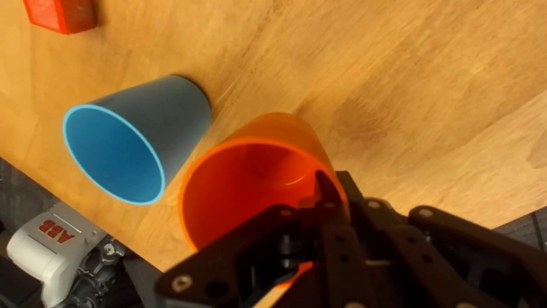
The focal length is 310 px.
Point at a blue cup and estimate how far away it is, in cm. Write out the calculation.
Position in the image: (171, 115)
Opposite edges: (126, 89), (161, 196)
Apparent span = √((161 − 126)² + (196 − 89)²) = 113 px
Real span ≈ 7.4 cm
Depth = focal length × real span ÷ apparent span = 310 × 7.4 ÷ 113 = 20.3 cm
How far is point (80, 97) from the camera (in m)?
0.306
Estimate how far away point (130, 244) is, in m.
0.437
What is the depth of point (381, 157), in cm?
23.0
